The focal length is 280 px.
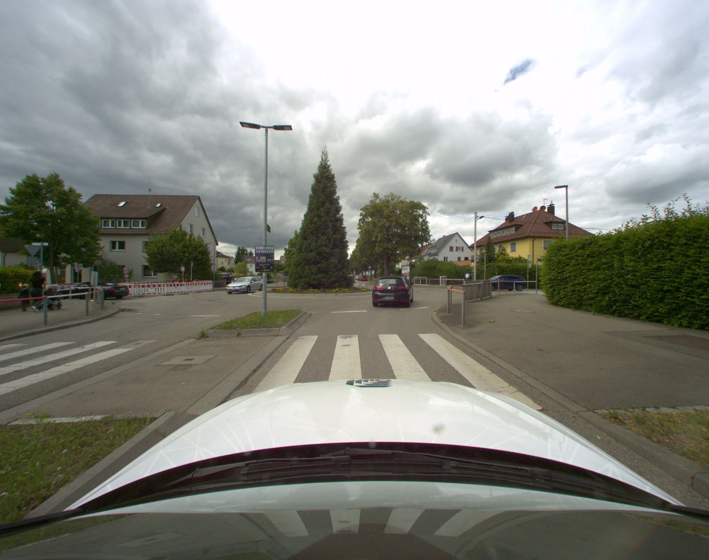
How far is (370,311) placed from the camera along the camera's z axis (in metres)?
11.2

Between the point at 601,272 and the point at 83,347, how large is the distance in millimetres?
14133

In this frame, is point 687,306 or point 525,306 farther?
point 525,306

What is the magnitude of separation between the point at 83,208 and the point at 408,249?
38422 mm

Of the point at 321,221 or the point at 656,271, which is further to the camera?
the point at 321,221

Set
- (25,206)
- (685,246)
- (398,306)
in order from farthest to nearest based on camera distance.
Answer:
(25,206), (398,306), (685,246)

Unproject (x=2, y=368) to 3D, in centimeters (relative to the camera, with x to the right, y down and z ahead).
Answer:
(-613, 153, 510)

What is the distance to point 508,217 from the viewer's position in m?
48.9

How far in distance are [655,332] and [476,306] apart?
18.7 feet

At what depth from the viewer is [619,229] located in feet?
25.4

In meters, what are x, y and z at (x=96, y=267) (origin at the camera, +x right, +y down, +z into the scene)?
(-30.98, -1.56, 34.43)

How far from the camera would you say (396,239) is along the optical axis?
42.1m

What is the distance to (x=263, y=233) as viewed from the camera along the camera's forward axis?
9075mm

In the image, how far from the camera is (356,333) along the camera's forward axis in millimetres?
7193

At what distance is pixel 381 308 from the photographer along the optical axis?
1230 centimetres

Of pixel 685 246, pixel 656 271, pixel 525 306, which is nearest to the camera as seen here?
pixel 685 246

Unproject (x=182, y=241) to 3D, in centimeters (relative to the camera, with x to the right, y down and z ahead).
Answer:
(-1903, -419, 3130)

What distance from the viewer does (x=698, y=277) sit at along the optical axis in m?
5.77

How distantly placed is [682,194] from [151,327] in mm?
14912

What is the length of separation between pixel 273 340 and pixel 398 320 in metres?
4.25

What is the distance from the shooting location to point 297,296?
19.3 metres

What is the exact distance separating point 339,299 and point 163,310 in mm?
8854

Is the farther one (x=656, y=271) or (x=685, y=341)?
(x=656, y=271)
